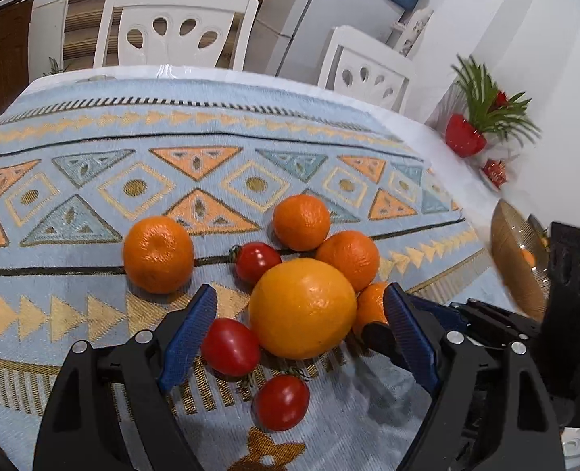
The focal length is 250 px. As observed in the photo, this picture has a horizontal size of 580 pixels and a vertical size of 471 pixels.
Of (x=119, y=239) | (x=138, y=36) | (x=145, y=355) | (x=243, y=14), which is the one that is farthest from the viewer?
(x=243, y=14)

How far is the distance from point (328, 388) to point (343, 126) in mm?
353

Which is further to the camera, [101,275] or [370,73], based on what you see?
[370,73]

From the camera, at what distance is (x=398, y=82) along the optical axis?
0.64 m

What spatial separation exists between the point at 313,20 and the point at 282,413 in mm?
1181

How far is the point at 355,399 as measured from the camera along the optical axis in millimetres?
129

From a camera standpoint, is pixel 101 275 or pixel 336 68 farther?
pixel 336 68

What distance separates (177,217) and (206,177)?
0.05 metres

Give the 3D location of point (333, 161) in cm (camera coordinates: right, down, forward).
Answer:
(4.8, -8.2, 26.8)

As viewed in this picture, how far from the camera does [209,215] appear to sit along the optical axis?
0.17m

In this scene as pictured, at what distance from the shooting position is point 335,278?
0.387ft

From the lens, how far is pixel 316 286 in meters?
0.11

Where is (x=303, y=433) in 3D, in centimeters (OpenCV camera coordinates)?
(0.6, 11.2, 10.7)

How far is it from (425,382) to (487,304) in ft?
0.48

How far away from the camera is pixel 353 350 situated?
150mm

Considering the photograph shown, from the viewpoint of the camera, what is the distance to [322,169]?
0.25 m

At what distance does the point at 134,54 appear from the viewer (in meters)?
0.35

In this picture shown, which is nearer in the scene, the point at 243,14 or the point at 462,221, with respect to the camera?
the point at 462,221

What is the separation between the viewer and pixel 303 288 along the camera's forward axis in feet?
0.36

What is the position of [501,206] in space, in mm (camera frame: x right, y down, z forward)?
(351, -43, 302)

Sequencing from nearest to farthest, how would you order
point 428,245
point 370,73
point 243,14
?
point 428,245
point 243,14
point 370,73

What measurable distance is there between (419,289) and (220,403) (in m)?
0.19

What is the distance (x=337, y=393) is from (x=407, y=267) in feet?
0.45
